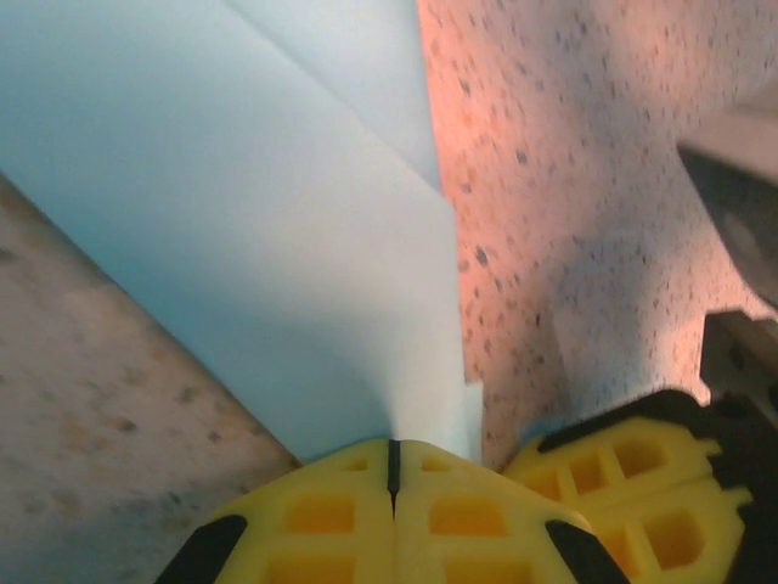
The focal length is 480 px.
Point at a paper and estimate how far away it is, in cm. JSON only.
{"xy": [280, 237], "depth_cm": 7.6}
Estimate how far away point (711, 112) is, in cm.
17.6
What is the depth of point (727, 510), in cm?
8.5
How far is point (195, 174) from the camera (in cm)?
6.7
